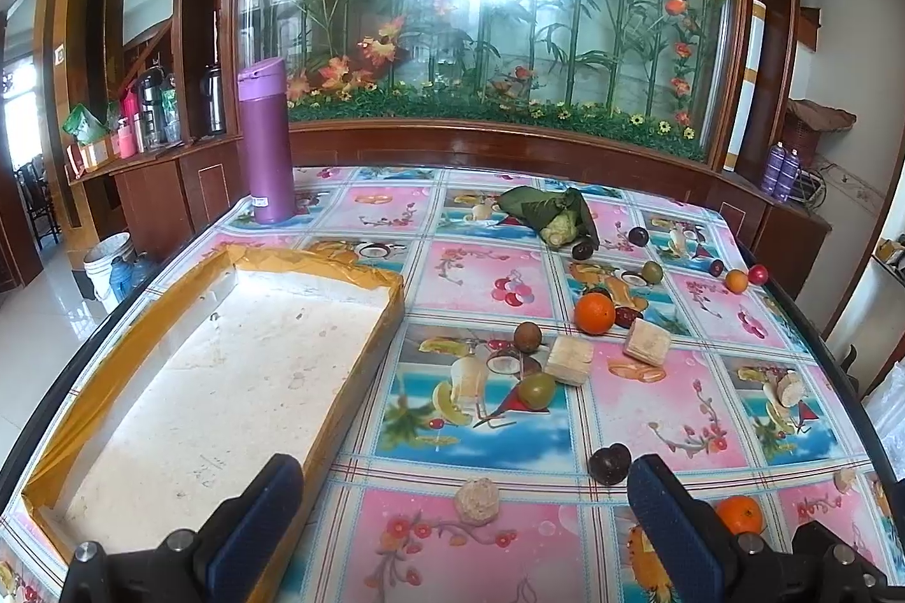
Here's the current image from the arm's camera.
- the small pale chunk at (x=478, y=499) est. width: 2.4 centimetres
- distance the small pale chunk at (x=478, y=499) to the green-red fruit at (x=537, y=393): 8.7 centimetres
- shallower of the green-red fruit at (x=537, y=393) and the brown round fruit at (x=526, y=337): the green-red fruit
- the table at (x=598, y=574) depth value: 17.5 centimetres
